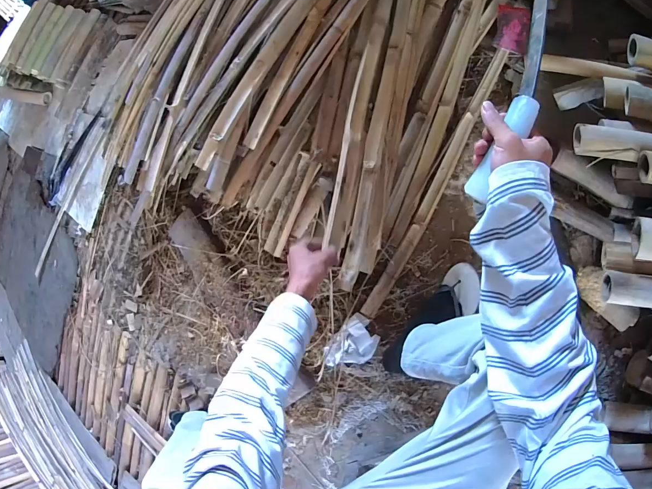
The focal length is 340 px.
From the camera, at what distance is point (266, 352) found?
43.6 centimetres

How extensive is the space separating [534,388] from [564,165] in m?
0.57

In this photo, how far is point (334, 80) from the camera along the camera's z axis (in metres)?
0.65

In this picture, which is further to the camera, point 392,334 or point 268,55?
point 392,334

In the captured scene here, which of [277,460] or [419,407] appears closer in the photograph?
[277,460]

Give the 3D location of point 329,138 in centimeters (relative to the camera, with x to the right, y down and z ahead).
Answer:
(0.8, -21.5, 67.1)

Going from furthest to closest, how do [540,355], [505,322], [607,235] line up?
1. [607,235]
2. [505,322]
3. [540,355]

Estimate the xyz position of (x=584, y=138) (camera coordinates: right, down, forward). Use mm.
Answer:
(421, -164, 413)

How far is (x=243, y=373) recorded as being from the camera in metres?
0.40

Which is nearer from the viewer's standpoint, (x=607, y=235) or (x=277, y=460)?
(x=277, y=460)

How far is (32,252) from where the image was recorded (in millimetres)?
1293

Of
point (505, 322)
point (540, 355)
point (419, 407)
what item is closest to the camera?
point (540, 355)

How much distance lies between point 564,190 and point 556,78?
10.77 inches

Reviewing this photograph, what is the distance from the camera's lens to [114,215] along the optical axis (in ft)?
3.85

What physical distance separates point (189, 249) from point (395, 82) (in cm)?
73.3

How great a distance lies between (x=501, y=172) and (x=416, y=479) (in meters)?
0.39

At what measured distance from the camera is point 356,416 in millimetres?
822

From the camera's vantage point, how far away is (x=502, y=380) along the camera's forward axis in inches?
12.12

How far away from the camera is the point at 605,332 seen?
58.8cm

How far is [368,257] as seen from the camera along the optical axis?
0.72 metres

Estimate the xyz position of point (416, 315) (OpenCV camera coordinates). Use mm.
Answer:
(210, 166, 764)

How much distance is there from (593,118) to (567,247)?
334 mm

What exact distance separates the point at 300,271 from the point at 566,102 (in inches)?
28.19
